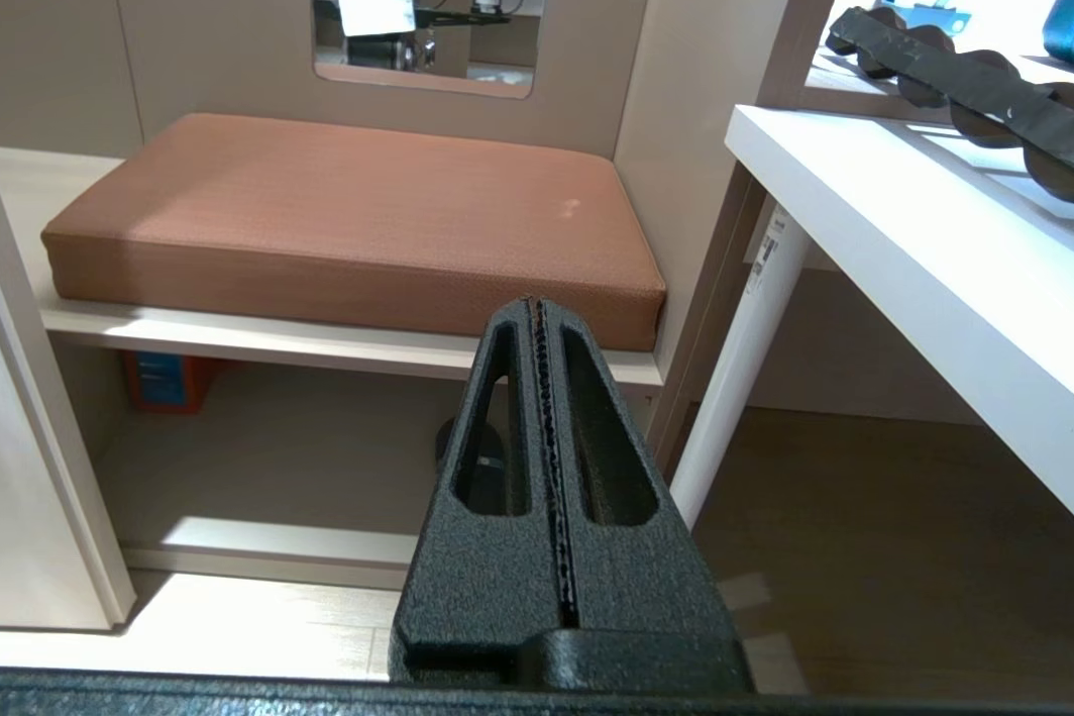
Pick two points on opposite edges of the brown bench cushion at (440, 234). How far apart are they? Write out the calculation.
Actual size ≈ 67.4 cm
Opposite edges: (76, 200), (650, 254)
Size in the image = sqrt((650 - 76)^2 + (254 - 200)^2) = 577 px
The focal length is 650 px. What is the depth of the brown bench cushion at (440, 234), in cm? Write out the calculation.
Depth = focal length * actual size / size in the image = 650 * 67.4 / 577 = 75.9 cm
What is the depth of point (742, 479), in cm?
118.7
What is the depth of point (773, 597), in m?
1.02
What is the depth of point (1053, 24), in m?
0.80
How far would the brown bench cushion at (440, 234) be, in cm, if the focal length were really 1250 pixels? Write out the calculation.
Depth = focal length * actual size / size in the image = 1250 * 67.4 / 577 = 146.0 cm
